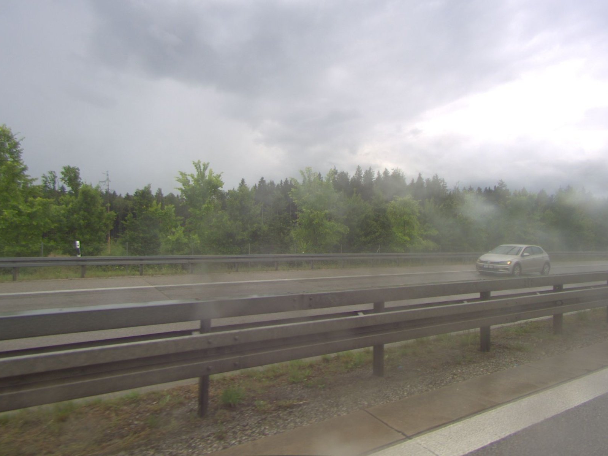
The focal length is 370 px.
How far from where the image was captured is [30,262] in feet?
40.9

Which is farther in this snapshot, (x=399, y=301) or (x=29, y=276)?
(x=29, y=276)

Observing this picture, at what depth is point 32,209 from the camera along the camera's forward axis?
1439 centimetres

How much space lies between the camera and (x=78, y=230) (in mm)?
15916

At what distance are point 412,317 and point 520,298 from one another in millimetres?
2024

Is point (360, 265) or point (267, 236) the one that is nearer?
point (360, 265)

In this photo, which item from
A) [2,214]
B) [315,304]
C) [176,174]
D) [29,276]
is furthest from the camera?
[176,174]

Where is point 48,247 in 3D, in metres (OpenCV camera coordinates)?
(-10.84, 0.79, 15.44)

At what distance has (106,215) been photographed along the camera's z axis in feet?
55.0

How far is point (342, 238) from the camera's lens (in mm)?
24096

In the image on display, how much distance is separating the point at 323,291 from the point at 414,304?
5.88 feet

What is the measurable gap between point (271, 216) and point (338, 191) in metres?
4.96

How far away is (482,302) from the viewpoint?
4.74m

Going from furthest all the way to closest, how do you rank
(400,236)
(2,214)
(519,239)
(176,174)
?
(519,239) → (400,236) → (176,174) → (2,214)

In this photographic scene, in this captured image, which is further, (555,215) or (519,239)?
(555,215)

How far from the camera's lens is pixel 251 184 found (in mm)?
20657

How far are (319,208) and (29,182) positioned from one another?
578 inches

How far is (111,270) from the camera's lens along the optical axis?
14.9 metres

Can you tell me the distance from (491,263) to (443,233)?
9.24 metres

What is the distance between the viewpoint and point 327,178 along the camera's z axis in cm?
2266

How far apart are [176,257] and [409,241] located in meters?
16.6

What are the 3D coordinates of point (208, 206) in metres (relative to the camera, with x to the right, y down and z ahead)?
(-4.93, -1.09, 19.11)

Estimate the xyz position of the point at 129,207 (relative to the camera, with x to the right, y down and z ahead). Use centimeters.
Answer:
(-833, -94, 1753)
